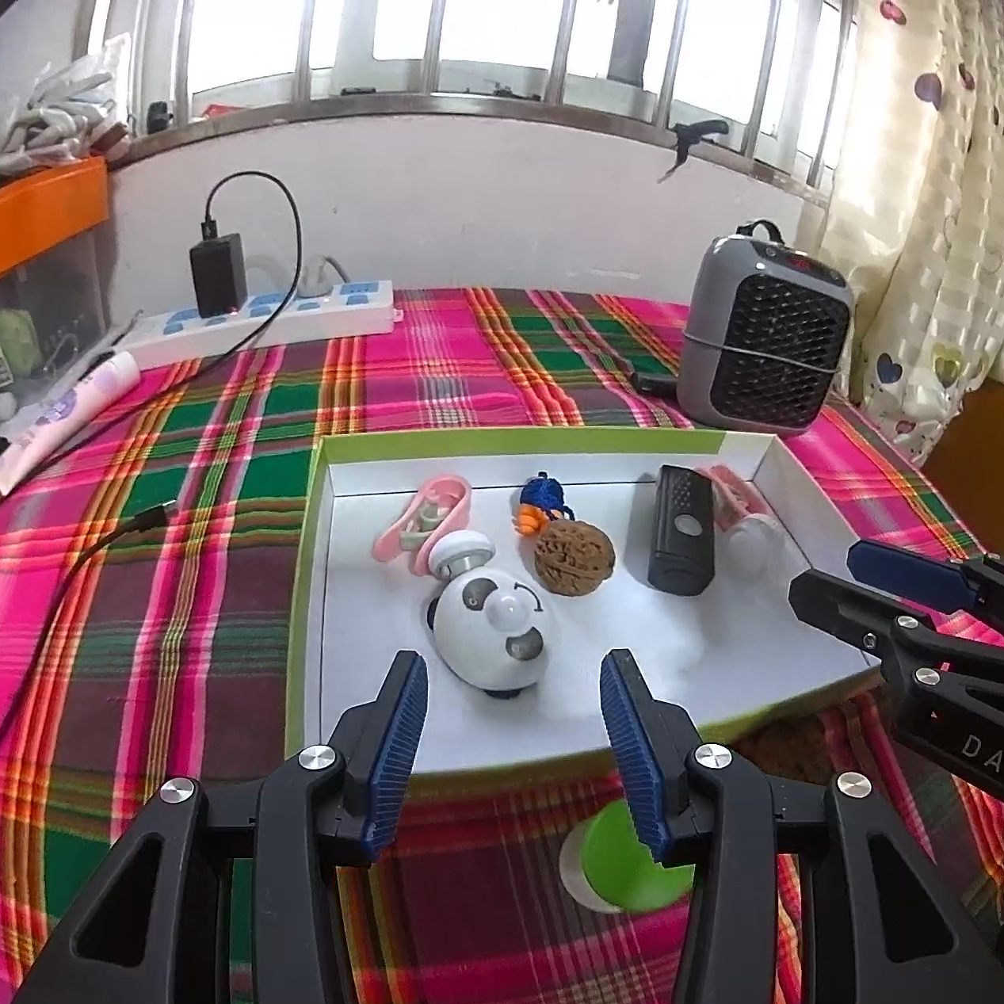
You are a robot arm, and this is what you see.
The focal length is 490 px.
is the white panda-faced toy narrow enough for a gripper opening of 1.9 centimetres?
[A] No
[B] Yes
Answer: [A]
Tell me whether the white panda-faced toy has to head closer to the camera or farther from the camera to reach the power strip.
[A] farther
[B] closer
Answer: [A]
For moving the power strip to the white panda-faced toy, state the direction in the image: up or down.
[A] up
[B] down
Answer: [B]
